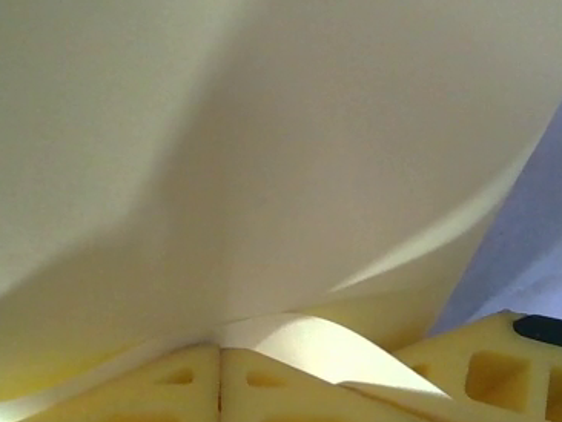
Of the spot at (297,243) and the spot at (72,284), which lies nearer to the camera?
Pretty sure it's the spot at (72,284).
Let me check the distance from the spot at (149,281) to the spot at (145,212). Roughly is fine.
1 centimetre or so.
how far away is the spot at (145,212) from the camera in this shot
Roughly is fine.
7 centimetres.
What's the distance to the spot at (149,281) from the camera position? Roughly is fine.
Looks like 8 centimetres.
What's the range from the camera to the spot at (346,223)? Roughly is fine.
Close to 10 centimetres.
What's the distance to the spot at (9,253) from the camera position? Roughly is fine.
6 centimetres, roughly.
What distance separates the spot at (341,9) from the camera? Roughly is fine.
I'd say 7 centimetres.
